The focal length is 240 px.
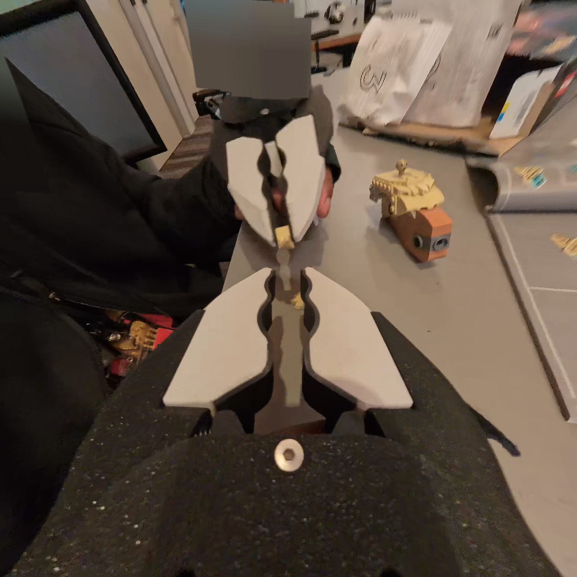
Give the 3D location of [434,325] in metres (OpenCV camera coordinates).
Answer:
(0.112, 0.028, 0.185)

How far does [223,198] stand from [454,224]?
0.904 feet

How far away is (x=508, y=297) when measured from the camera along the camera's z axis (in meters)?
0.19

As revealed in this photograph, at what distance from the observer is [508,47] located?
11.97 inches

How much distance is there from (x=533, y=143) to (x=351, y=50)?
1.73m

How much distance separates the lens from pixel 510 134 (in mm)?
312

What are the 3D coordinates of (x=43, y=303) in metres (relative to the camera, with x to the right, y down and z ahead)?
(-0.211, 0.013, 0.208)

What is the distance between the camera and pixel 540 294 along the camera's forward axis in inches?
7.20

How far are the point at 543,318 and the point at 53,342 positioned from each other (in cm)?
38.6

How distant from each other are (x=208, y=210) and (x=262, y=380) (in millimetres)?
329

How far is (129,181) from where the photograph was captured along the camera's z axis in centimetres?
34.7

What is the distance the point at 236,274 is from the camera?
0.25 meters

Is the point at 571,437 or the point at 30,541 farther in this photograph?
the point at 30,541

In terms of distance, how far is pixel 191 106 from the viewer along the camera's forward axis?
312.8 centimetres

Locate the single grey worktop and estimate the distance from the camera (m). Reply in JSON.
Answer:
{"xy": [406, 312], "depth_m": 0.196}

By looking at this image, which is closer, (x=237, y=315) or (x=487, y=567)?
(x=487, y=567)

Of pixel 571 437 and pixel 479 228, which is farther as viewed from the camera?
pixel 479 228

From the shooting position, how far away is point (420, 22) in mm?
319
